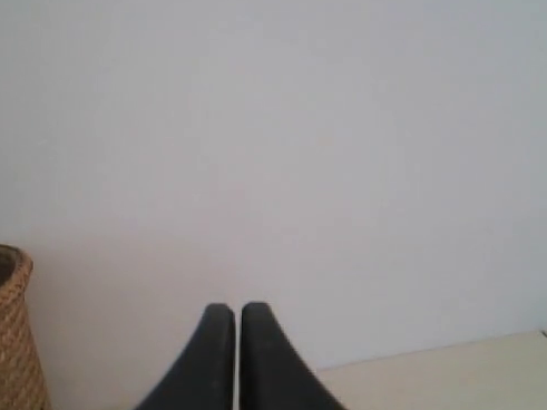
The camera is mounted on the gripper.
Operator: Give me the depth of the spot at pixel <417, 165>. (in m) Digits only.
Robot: 0.574
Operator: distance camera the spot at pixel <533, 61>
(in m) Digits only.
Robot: 0.550
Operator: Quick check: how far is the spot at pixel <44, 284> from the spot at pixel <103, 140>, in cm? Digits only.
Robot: 17.1
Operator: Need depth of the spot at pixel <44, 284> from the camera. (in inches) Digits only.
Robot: 22.4
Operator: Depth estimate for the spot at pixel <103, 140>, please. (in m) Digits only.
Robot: 0.523
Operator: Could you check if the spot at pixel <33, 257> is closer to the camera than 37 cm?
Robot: no
